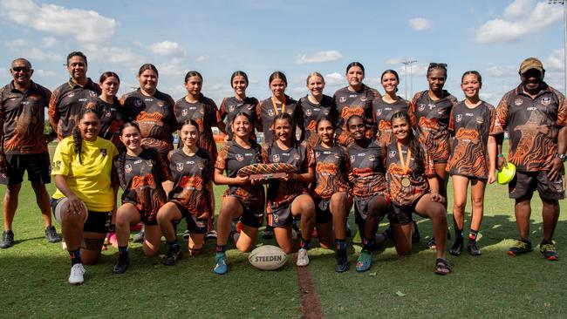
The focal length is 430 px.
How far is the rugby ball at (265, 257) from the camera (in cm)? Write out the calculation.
Edge pixels: (248, 257), (287, 257)
Physical size ≈ 38.8 cm
Apparent size = 287 − 248 = 39 px
Distance from the camera = focal length × physical size / apparent size = 430 × 38.8 / 39 = 427.8 cm
